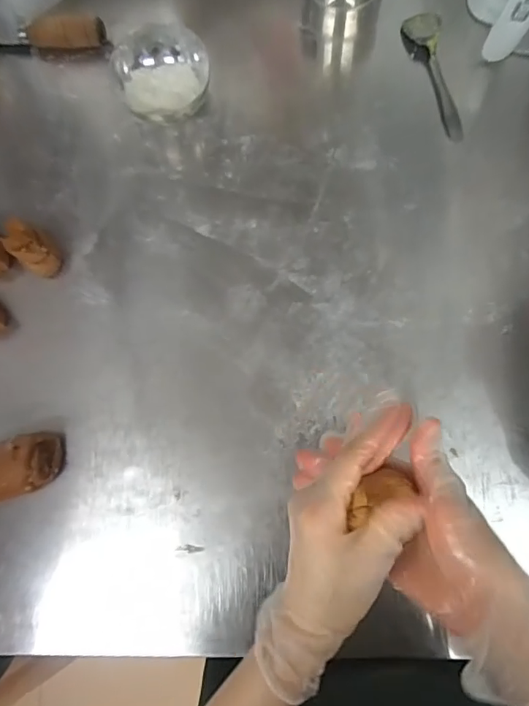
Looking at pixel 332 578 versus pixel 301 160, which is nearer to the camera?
pixel 332 578

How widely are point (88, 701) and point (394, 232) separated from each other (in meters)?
1.433

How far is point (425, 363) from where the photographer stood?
520mm

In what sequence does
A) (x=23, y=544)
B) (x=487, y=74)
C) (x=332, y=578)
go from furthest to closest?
1. (x=487, y=74)
2. (x=23, y=544)
3. (x=332, y=578)

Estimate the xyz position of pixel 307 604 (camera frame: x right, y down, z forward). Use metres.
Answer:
(0.026, 0.153, 0.291)

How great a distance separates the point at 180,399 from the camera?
532mm

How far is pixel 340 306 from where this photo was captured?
0.538 m

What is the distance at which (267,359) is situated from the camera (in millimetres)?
536

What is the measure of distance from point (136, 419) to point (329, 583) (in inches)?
12.22

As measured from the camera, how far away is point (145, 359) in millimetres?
545

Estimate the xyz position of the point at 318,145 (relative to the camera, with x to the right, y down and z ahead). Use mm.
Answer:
(64, -243, 561)

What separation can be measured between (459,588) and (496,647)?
0.036 meters

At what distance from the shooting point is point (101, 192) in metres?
0.565

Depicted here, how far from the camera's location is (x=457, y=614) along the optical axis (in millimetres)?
287

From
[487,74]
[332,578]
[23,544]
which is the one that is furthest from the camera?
[487,74]

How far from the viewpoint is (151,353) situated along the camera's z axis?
21.44 inches

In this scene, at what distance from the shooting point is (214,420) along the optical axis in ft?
1.739

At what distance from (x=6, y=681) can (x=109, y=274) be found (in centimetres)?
71.3

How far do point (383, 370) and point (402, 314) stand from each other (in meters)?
0.067

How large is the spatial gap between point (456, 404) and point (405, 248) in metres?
0.180

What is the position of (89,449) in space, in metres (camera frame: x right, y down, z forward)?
(-0.193, 0.107, 0.529)

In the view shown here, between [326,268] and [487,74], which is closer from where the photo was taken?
[326,268]
